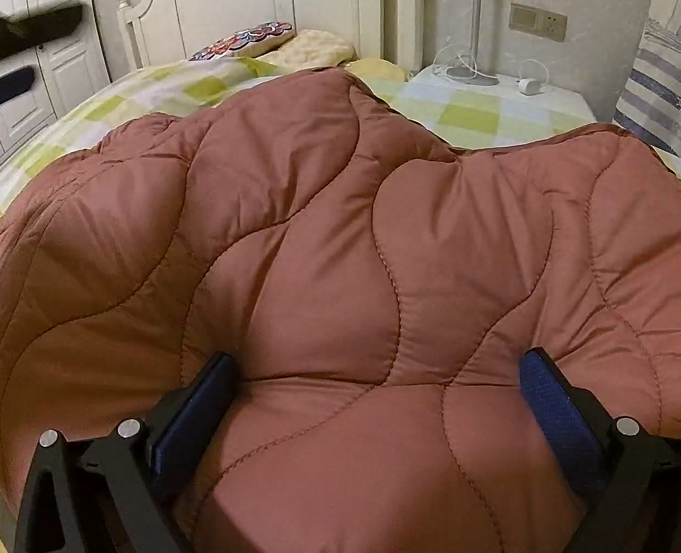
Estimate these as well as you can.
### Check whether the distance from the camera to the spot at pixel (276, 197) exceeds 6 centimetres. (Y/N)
Y

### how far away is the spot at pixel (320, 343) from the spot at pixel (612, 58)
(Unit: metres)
1.223 metres

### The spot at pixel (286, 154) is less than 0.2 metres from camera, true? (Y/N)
Y

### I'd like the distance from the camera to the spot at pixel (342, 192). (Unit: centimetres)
12.1 centimetres

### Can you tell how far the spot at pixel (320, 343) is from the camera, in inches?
4.1 inches

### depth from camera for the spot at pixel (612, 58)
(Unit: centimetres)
62.5 centimetres

